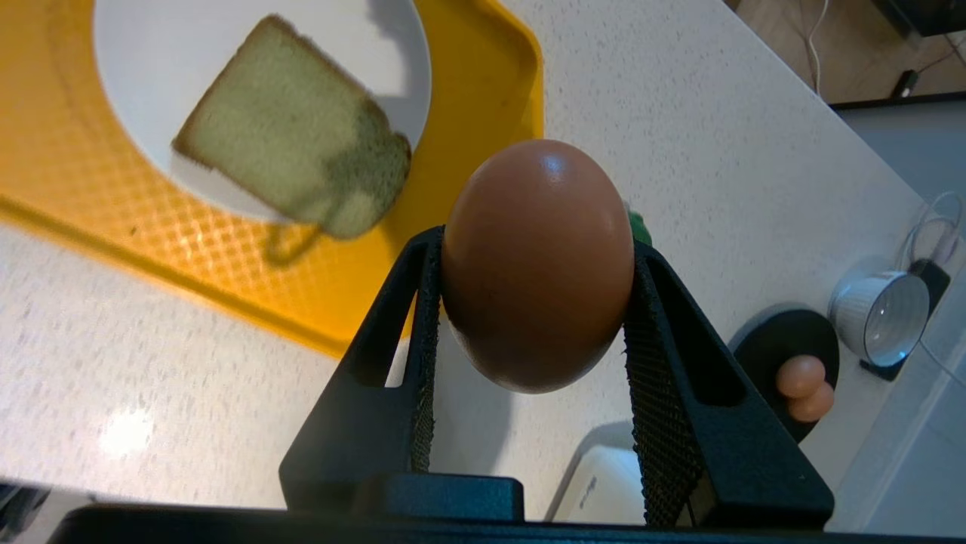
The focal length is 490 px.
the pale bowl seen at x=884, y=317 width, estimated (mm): 115
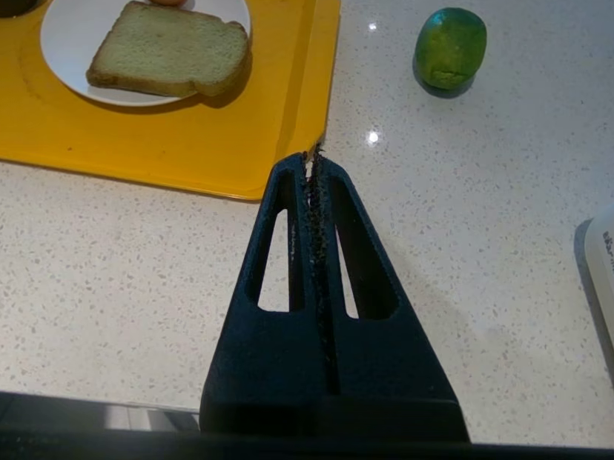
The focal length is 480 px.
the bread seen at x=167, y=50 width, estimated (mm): 140
